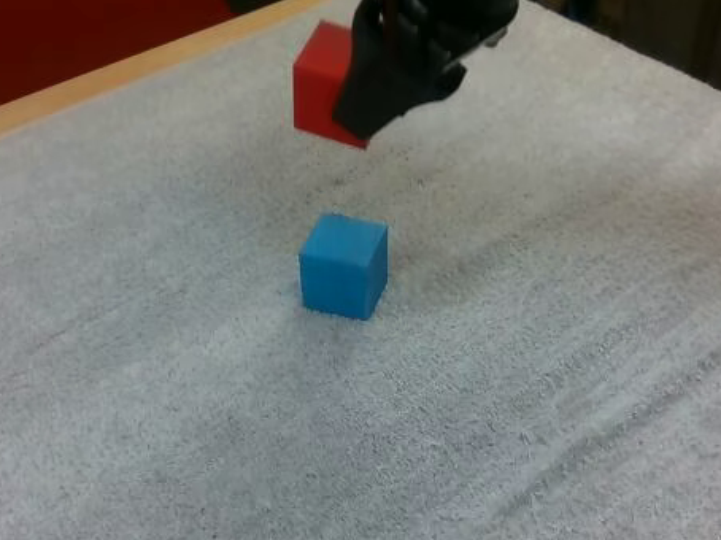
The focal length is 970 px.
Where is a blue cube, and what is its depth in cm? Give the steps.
Position in the image: (342, 258)
Endpoints: (334, 314), (353, 217)
Size in pixels = sqrt((353 - 334)^2 + (314 - 217)^2) = 99 px
Real size ≈ 5.5 cm
Depth = focal length * real size / size in pixels = 970 * 5.5 / 99 = 53.9 cm
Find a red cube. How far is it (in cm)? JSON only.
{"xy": [324, 59], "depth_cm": 44.2}
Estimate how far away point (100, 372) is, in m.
0.51
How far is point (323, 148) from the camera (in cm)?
66.2
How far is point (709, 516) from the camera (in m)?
0.46
